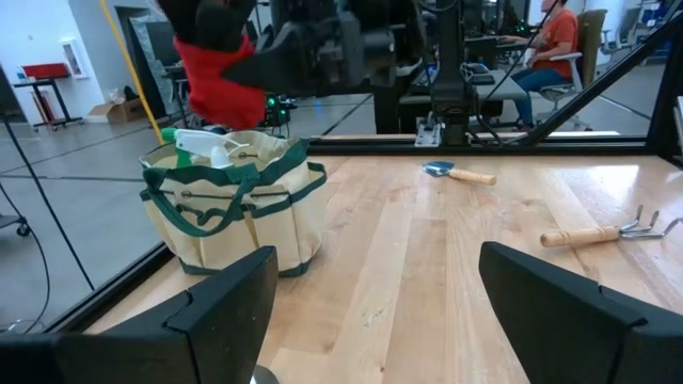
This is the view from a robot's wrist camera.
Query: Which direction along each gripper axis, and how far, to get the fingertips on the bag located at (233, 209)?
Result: The fingertips will meet the bag located at (233, 209) after a gripper-frame move of 11.2 cm to the left, 6.4 cm down and 19.4 cm forward.
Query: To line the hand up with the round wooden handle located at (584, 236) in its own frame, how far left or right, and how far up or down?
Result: To line the gripper up with the round wooden handle located at (584, 236) in its own frame, it should move 26.5 cm to the right and 12.3 cm down.
